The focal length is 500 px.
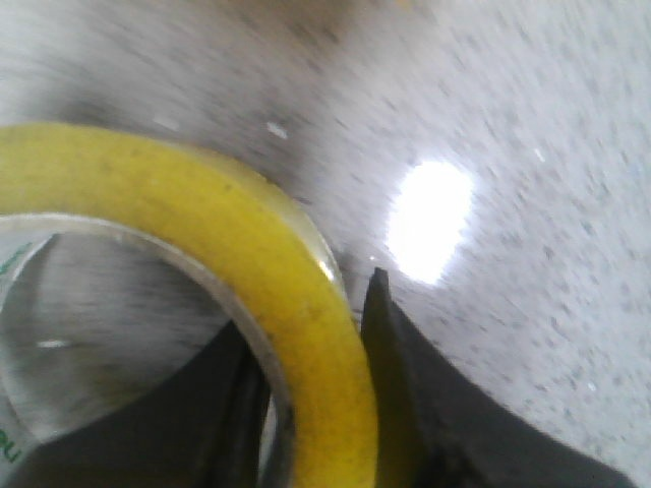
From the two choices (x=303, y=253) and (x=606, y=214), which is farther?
(x=606, y=214)

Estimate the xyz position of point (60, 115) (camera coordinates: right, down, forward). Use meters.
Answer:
(-0.083, -0.033, 0.158)

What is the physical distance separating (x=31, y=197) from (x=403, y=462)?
7.2cm

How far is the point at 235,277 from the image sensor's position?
3.40 inches

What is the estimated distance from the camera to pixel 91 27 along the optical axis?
0.156m

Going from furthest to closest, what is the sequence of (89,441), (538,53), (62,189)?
1. (538,53)
2. (62,189)
3. (89,441)

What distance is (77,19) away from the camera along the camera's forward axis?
0.155m

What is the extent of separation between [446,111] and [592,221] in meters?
0.057

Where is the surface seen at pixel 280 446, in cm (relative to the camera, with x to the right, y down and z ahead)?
(-0.9, 4.3, 9.5)

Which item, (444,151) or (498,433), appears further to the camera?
(444,151)

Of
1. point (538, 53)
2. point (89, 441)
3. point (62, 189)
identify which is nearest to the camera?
point (89, 441)

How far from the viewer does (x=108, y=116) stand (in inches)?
6.21

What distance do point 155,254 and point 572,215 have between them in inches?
5.02

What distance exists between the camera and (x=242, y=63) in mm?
156

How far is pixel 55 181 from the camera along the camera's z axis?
8.2cm

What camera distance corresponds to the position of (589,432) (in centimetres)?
16.1

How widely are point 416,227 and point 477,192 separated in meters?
0.022

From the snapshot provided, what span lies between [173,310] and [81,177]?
8.7 cm

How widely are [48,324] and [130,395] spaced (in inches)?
1.38

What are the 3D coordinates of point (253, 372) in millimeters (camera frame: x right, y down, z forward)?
(-13, 28, 93)

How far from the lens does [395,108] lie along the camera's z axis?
0.156 meters

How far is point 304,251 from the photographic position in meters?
0.090

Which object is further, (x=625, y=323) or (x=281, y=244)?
(x=625, y=323)
